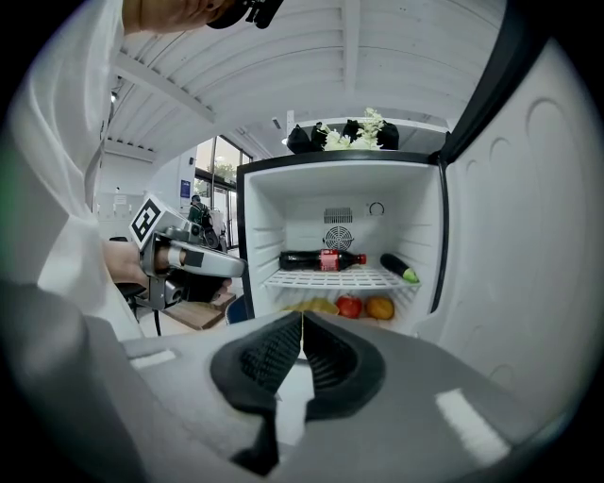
<question>Which has the lower depth value, the red round fruit @ (x=350, y=306) or the spot at pixel (x=401, y=158)?</question>
<answer>The spot at pixel (x=401, y=158), by the look of it.</answer>
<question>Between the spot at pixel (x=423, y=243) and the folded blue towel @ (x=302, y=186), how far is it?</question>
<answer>No folded blue towel in view, so I can't say.</answer>
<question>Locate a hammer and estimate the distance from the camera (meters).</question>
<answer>I don't see a hammer.</answer>
<question>Where along the depth axis is the spot at pixel (x=302, y=260), counting from the camera?</question>
<answer>Depth: 0.39 metres.</answer>
<question>Quick one: depth of the spot at pixel (x=230, y=151)?</question>
<answer>Estimated at 4.30 metres.</answer>
<question>is there a red label here</question>
<answer>Yes.</answer>
